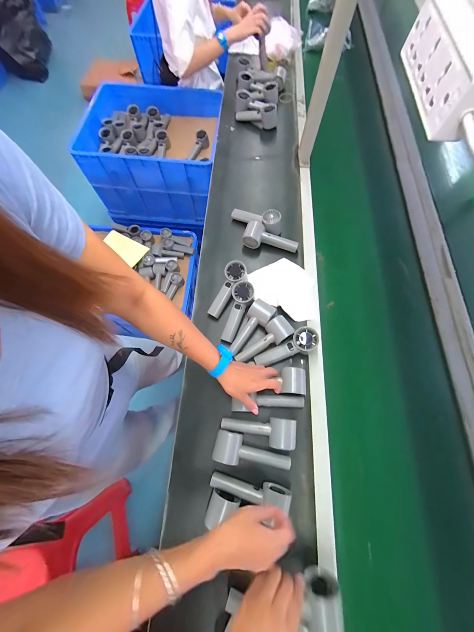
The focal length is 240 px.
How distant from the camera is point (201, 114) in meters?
1.174

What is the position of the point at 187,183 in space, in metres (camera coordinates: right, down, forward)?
(-0.216, -0.579, 1.043)

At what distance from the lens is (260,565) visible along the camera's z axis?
0.316 meters

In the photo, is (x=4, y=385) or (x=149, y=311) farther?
(x=149, y=311)

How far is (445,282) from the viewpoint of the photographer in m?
0.669

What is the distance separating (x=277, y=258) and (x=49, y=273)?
2.000 ft

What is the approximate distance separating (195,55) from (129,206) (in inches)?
31.04

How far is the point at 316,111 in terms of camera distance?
2.906 ft

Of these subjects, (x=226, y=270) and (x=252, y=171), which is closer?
(x=226, y=270)

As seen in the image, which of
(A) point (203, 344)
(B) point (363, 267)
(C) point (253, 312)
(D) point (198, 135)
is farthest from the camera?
(D) point (198, 135)

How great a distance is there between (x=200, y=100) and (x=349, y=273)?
3.554 feet

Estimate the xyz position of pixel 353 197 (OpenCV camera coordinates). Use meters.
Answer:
(0.567, -0.577, 1.168)

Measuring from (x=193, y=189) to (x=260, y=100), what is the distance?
416 millimetres

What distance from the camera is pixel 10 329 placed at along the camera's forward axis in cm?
18.2

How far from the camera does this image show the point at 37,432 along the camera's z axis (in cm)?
18.5

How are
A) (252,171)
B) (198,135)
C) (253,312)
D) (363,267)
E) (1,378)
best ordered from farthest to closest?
(198,135) > (363,267) > (252,171) > (253,312) > (1,378)

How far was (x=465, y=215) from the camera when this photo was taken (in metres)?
0.921

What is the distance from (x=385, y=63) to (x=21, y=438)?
64.67 inches

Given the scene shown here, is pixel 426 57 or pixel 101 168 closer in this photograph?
pixel 426 57

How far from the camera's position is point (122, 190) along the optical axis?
1.107m

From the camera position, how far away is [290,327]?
577mm

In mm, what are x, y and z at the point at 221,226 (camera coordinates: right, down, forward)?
(-49, -284, 756)

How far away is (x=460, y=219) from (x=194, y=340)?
44.05 inches
